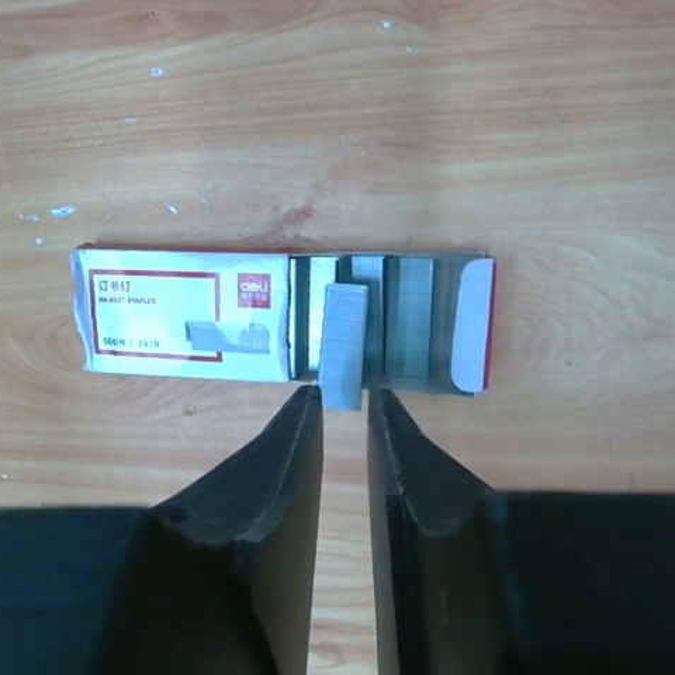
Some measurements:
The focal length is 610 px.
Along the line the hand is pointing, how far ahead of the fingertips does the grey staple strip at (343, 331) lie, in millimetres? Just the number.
24
